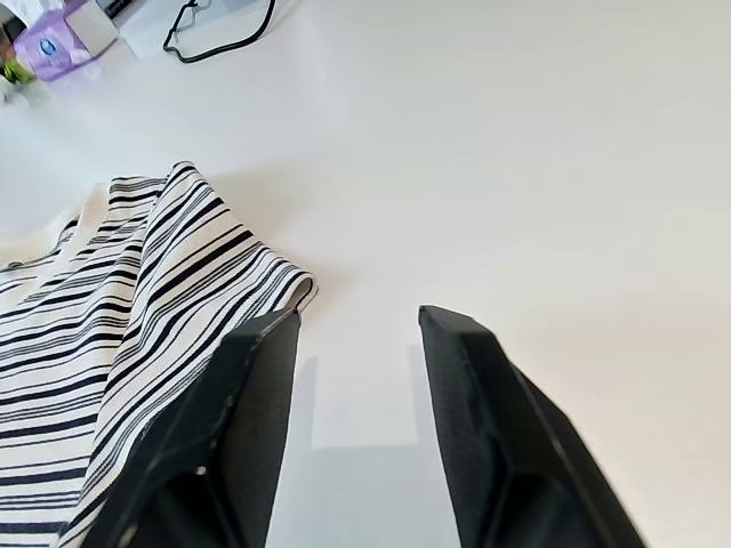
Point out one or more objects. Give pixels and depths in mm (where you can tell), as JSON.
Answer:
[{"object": "small purple box", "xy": [55, 41], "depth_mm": 531}, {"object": "black cable", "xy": [219, 50]}]

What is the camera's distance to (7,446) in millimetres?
163

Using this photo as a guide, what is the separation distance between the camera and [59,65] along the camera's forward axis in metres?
0.559

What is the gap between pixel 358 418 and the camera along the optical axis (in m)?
0.126

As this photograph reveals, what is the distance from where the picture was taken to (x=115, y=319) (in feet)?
0.605

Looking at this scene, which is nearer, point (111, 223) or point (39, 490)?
point (39, 490)

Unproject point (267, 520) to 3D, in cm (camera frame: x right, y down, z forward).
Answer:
(-2.0, 4.7, 7.2)

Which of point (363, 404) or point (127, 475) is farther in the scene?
point (363, 404)

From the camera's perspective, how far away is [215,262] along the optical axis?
0.578ft

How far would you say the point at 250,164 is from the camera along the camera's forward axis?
0.243 metres

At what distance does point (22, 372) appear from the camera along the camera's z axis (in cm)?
18.7

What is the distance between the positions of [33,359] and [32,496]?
0.079 m

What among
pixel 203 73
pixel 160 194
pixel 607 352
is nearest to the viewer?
pixel 607 352

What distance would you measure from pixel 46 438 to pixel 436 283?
192 mm

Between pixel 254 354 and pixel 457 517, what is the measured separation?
5.4cm

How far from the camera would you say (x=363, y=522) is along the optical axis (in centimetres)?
10.7

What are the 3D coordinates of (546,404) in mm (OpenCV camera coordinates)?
(32, 20, 62)

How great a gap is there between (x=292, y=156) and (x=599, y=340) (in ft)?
0.668
